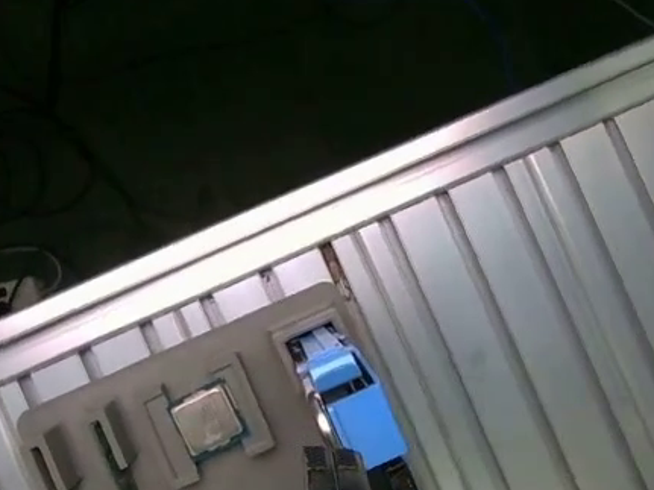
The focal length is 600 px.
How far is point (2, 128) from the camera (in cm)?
117.5
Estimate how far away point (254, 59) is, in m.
1.201
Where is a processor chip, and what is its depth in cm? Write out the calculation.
Position in the image: (205, 416)
Opposite edges: (193, 393), (220, 447)
Size in pixels = √((220 - 193)² + (447 - 393)²) = 60 px
Actual size ≈ 3.5 cm
Depth = focal length · actual size / size in pixels = 600 · 3.5 / 60 = 35.0 cm
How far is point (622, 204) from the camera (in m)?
0.377
